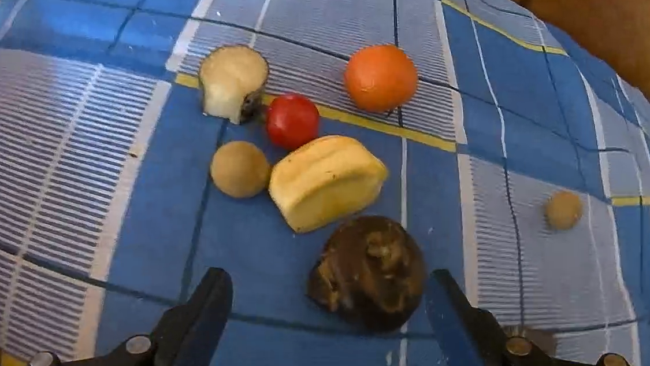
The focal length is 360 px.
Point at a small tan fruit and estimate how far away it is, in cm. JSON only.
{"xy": [239, 169], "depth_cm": 14.0}
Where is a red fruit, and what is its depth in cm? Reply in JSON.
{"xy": [293, 119], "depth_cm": 15.6}
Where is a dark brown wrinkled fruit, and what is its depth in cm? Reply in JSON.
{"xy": [368, 280], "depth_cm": 12.8}
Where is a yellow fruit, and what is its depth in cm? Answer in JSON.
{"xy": [327, 180], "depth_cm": 14.1}
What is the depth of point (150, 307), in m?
0.119
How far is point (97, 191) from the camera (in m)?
0.130
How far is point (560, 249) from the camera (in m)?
0.195
